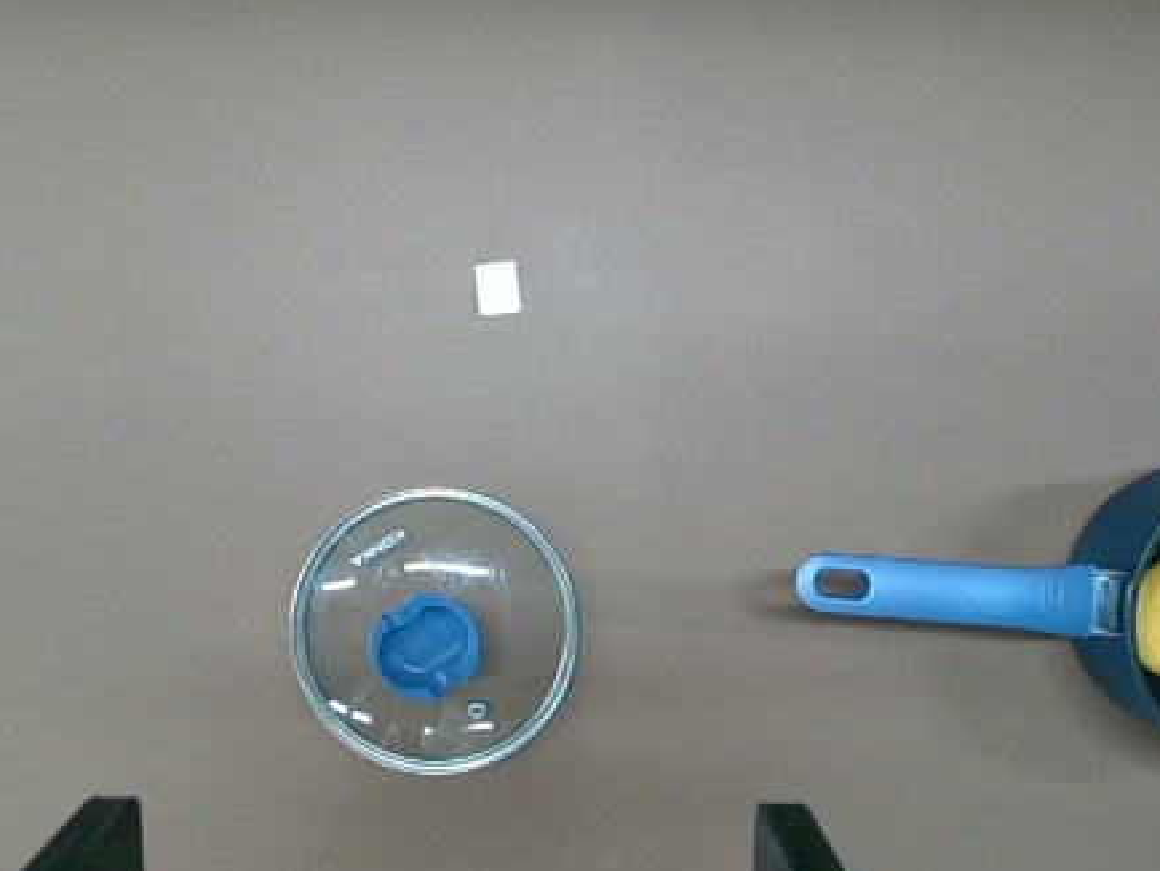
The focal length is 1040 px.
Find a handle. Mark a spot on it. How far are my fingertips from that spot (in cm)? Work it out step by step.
Where the fingertips would meet: at (453, 822), depth ~ 16.4 cm
Handle: at (1041, 599), depth ~ 52.2 cm
Forward = object depth - fingertip depth = 52.2 - 16.4 = 35.8 cm
Right of the fingertips ~ 27.5 cm
Down from the fingertips ~ 2.3 cm
Total distance = sqrt(forward**2 + right**2 + down**2) = sqrt(35.8**2 + 27.5**2 + 2.3**2) = 45.2 cm
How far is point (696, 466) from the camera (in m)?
0.615
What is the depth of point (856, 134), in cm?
61.0
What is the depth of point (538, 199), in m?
0.619
